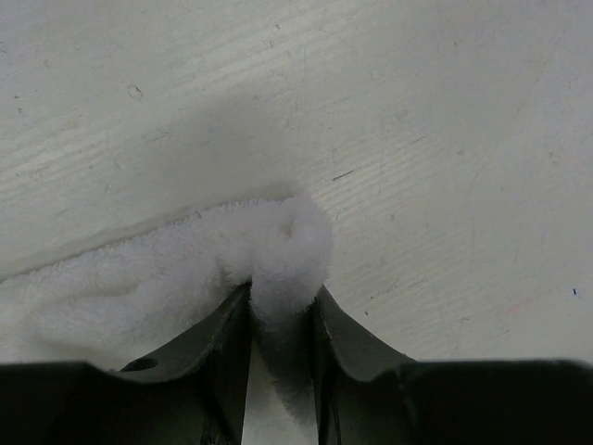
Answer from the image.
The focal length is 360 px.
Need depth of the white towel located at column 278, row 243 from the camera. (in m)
Approx. 0.131 meters
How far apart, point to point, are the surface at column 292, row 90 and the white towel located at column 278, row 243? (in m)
Approx. 0.057 meters
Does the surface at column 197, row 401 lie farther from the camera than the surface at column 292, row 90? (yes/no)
No
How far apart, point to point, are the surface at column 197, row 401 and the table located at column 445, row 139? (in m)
Approx. 0.135 meters
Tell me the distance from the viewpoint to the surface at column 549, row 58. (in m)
Approx. 0.147 meters
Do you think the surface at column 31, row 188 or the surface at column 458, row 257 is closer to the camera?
The surface at column 31, row 188
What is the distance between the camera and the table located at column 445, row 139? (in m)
Approx. 0.150 meters
